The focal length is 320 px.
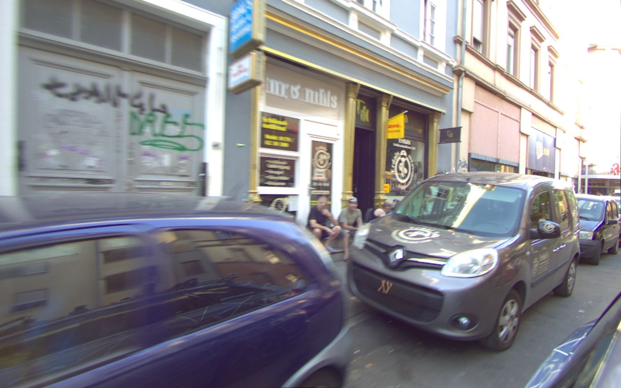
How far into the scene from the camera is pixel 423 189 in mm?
4469

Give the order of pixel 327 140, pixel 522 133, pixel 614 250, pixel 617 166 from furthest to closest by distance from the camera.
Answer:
pixel 617 166, pixel 522 133, pixel 614 250, pixel 327 140

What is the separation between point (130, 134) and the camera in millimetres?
4470

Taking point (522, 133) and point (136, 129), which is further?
point (522, 133)

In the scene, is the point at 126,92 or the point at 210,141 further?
the point at 210,141

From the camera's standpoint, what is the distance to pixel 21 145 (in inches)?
146

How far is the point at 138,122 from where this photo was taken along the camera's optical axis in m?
4.53

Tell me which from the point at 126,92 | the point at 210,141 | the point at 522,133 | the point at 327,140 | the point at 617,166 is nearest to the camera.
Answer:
the point at 126,92

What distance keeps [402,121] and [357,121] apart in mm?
1039

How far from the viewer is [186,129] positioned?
4938 millimetres

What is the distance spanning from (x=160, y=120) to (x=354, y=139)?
4742 millimetres

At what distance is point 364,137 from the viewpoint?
8.00 metres

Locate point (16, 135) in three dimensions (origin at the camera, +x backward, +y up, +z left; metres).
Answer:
(-3.71, 0.61, 3.35)

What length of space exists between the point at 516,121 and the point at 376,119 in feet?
28.7

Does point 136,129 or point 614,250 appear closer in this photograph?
point 136,129

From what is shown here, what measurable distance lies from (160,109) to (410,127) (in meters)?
6.50

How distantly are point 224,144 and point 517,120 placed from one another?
509 inches

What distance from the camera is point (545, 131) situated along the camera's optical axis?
50.9ft

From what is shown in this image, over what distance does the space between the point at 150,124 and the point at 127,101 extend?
1.32ft

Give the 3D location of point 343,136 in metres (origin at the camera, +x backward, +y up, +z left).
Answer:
(-7.03, 1.13, -0.80)

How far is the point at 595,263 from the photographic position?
23.7 feet

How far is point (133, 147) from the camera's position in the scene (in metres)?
4.49

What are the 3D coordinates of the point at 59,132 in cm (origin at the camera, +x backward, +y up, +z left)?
(-397, 69, 306)
